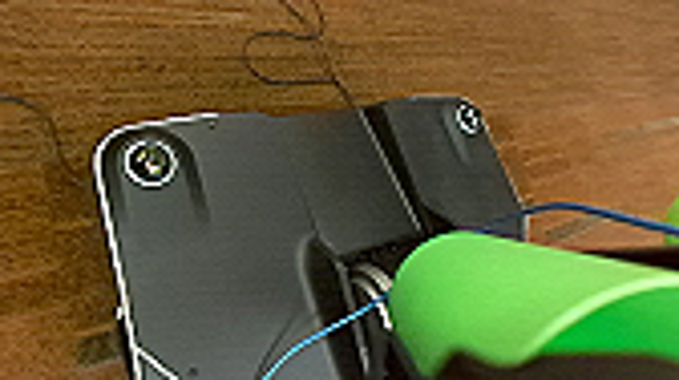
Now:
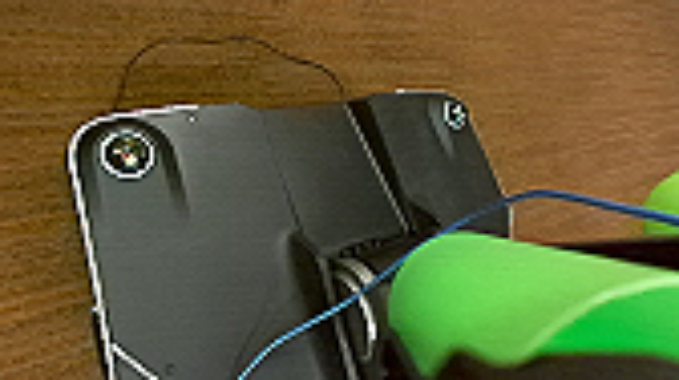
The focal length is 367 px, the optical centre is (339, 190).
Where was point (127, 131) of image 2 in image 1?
[150, 139]
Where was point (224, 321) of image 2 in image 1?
[244, 326]
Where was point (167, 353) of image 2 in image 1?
[191, 358]
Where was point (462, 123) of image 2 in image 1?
[476, 127]
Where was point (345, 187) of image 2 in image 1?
[361, 193]
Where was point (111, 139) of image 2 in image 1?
[135, 147]
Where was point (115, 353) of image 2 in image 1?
[139, 354]
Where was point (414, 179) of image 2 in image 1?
[429, 185]
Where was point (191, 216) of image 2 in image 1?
[212, 222]
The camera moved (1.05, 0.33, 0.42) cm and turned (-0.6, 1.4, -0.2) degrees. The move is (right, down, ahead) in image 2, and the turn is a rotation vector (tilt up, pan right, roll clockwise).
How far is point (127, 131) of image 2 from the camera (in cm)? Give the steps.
In image 1: (150, 139)
Lens distortion: small
Corrected for the turn = (150, 139) rotated by (0.6, -1.4, 0.2) degrees = (138, 134)
Shift in x = 138 - 127 = 11 px
Pixels from centre = 138 - 339 = -201 px
Depth = (focal length * move right - pixels from centre * move ahead) / shift = (367 * 1.05 - (-201) * 0.42) / 11 = (385.35 - (-84.42)) / 11 = 469.77 / 11 = 42.7 cm
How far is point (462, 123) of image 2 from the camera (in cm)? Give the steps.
In image 1: (476, 127)
Lens distortion: small
Corrected for the turn = (476, 127) rotated by (0.6, -1.4, 0.2) degrees = (466, 124)
Shift in x = 466 - 462 = 4 px, too small to triangulate
Estimated depth: about 70.4 cm
